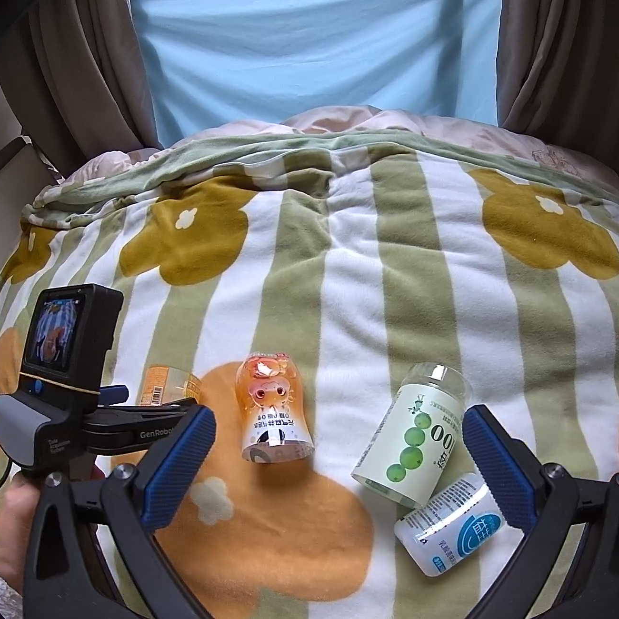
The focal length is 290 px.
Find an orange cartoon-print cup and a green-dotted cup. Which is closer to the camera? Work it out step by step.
Orange cartoon-print cup: at (273, 412), depth ≈ 20.9 cm
Green-dotted cup: at (414, 441), depth ≈ 18.4 cm
Compare the depths: 18.4 < 20.9
Closer: green-dotted cup
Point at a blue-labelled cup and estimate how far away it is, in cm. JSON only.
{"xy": [456, 529], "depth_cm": 15.4}
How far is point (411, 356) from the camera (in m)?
0.276
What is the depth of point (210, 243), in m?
0.371
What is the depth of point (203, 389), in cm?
27.6
